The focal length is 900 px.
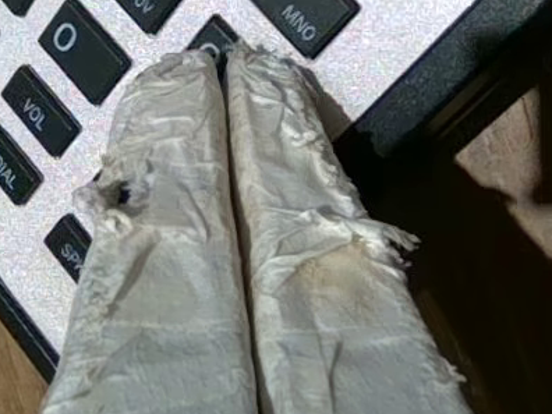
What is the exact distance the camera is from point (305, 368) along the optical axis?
7.8 centimetres

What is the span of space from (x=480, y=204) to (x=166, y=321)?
0.290 feet

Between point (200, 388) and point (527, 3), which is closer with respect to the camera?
point (200, 388)

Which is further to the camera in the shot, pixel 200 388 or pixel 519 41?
pixel 519 41

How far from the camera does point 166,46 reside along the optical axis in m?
0.129

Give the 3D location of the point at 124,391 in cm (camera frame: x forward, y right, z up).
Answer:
(7.5, -1.3, -1.5)

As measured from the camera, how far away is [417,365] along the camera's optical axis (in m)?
0.080

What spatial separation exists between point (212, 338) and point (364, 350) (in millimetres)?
13

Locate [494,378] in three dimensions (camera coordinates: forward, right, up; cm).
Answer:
(16.3, 3.6, -2.9)

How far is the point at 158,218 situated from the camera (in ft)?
0.300

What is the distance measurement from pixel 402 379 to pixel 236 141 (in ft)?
0.121

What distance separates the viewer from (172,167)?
9.7cm

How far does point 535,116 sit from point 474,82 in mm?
41

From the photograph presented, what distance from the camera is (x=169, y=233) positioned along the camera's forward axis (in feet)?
0.294

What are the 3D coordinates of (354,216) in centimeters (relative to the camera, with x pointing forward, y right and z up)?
(9.4, 0.8, -0.1)

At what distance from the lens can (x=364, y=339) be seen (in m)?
0.081

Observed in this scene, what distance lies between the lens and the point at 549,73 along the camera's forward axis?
0.488ft

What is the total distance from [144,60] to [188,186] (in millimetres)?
42

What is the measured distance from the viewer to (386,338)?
0.082 metres
